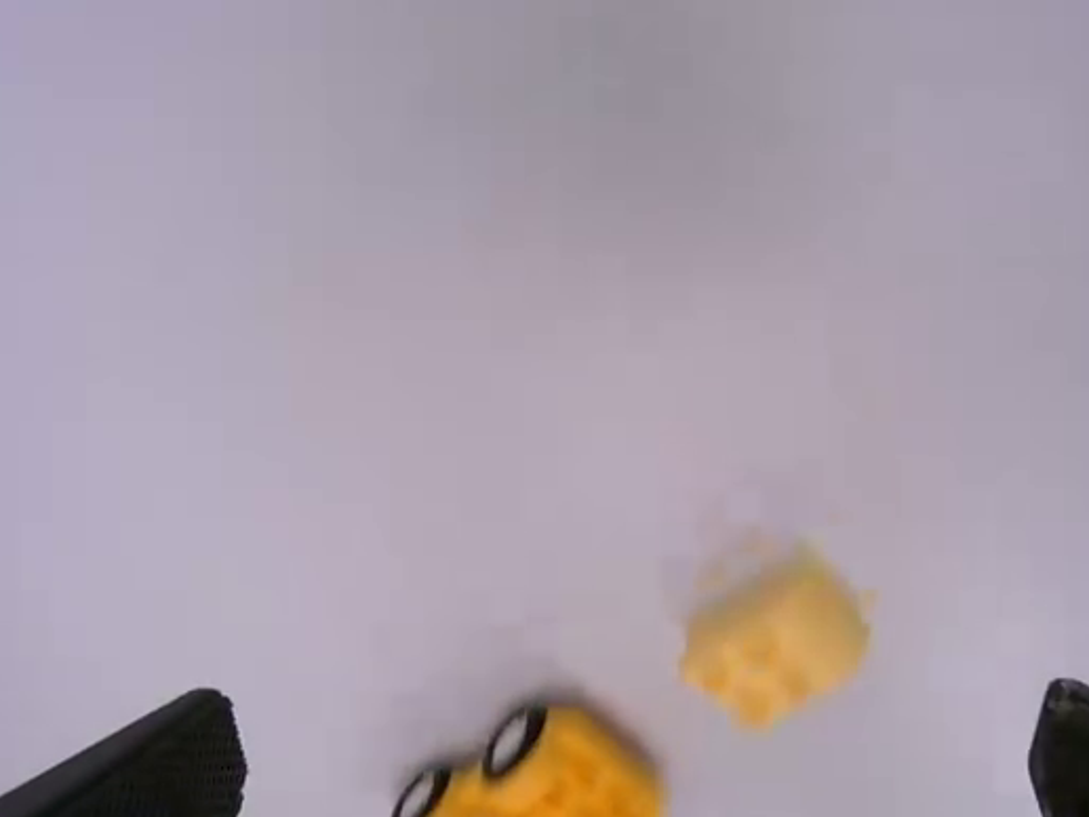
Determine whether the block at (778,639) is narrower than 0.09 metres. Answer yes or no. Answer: Yes
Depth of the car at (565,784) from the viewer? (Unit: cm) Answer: Approx. 26.5 centimetres
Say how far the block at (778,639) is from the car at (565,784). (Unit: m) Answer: Approx. 0.088 metres
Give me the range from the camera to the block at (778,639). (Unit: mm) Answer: Approx. 236 millimetres
